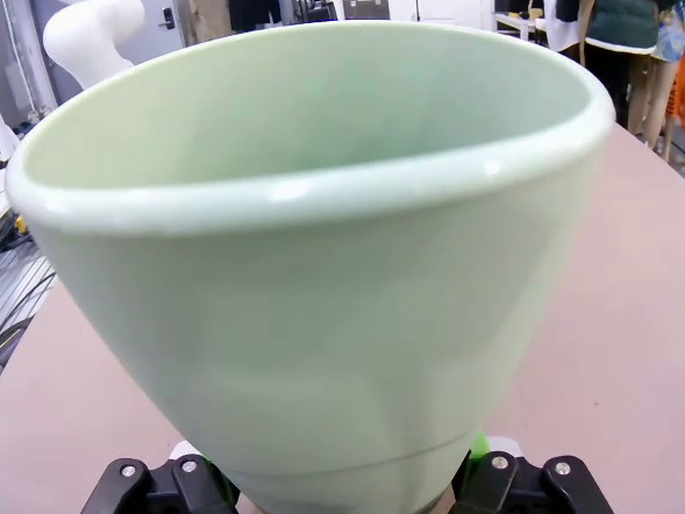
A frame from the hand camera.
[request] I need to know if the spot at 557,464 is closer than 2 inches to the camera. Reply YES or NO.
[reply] NO
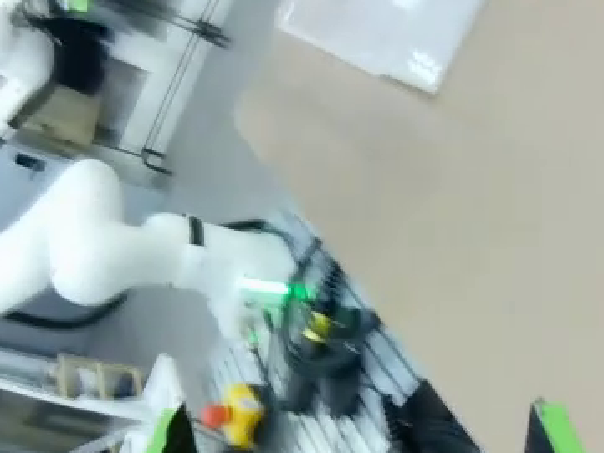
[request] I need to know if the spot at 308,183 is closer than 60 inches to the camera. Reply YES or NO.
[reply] YES
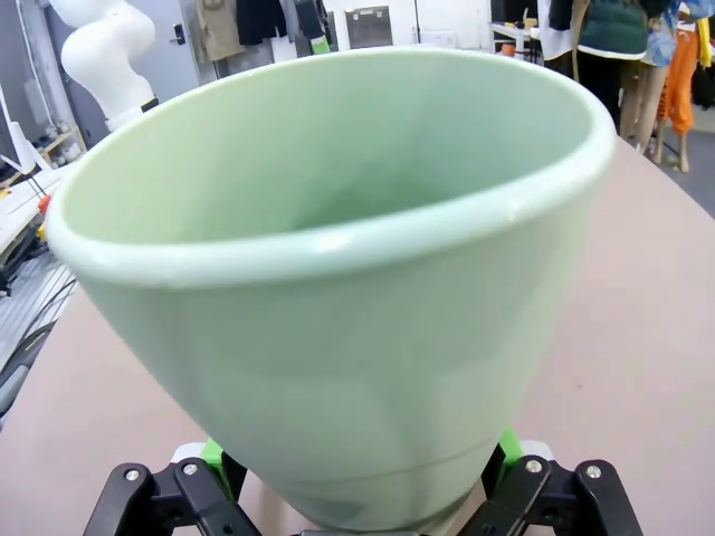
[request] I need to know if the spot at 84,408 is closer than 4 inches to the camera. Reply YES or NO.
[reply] NO
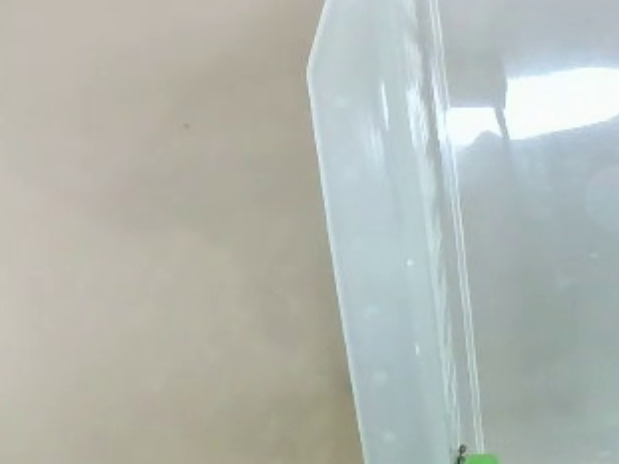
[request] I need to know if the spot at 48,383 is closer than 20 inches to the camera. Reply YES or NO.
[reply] YES
